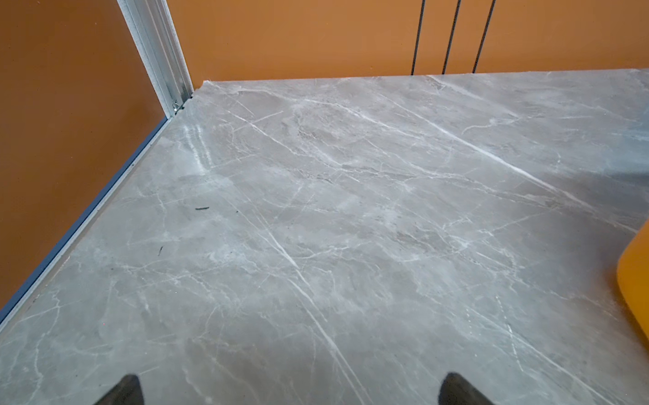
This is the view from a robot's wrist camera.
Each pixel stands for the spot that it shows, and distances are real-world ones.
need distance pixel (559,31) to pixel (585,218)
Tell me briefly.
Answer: 252 mm
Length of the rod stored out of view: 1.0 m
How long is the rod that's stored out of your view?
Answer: The rod is 1.0 m long.
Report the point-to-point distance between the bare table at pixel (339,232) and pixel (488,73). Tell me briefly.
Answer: About 310 mm apart.
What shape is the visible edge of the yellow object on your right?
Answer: Its visible edge is rounded.
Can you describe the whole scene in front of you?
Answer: I see a grey marbled surface with white veins, mostly clear apart from a couple of small dark marks. Orange panels stand along the back and left, with a metallic strip at the corner where they meet. Part of a yellow object shows at the right edge, and two dark tips are visible at the bottom.
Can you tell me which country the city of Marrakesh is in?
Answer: Marrakesh is in Morocco.
